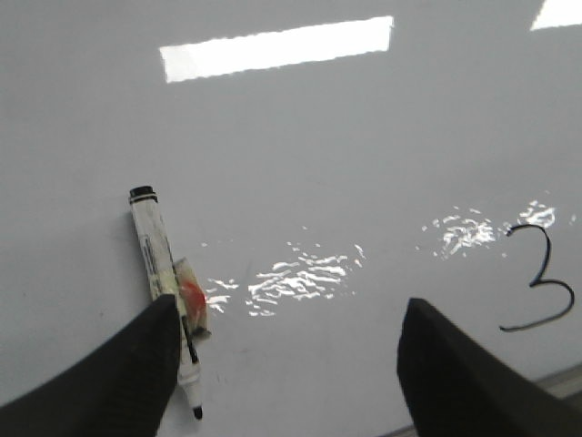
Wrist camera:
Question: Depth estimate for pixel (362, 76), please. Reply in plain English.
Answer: That's 330 mm.

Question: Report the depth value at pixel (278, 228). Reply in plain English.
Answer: Roughly 300 mm.

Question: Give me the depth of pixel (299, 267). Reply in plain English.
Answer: The depth is 300 mm.

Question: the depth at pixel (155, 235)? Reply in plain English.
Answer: About 260 mm from the camera.

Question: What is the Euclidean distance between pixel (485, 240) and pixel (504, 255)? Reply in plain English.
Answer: roughly 19 mm

